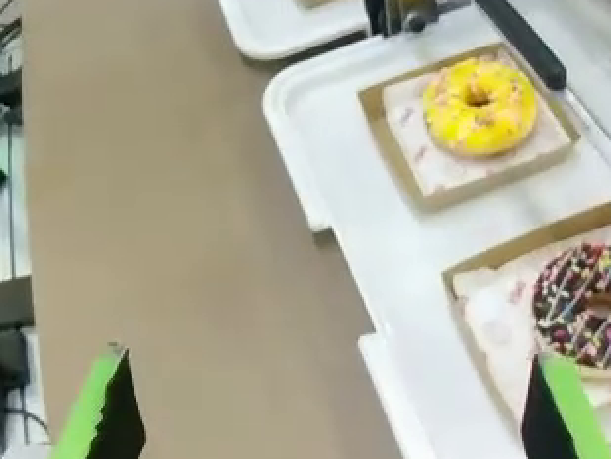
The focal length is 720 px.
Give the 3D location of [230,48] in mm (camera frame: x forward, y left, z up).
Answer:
(717, 77, 185)

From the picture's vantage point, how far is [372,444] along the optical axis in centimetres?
46.2

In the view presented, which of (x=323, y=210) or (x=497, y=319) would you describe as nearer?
(x=497, y=319)

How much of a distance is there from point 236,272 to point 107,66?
0.32 m

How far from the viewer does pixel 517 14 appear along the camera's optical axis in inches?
14.62

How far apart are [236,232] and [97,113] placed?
22.7 cm

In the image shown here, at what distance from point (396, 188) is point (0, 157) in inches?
23.75

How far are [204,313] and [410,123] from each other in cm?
23.0

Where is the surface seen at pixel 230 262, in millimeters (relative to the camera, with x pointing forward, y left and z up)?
(568, 60, -26)

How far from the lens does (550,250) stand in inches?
19.33

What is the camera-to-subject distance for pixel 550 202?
0.53 meters

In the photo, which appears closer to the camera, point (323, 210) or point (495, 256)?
point (495, 256)

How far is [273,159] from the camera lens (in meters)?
0.62

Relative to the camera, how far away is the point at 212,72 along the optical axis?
2.302ft

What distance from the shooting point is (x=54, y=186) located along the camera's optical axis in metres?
0.66

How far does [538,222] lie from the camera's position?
20.46 inches

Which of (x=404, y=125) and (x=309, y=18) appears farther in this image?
(x=309, y=18)

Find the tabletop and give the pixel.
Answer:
(178, 254)
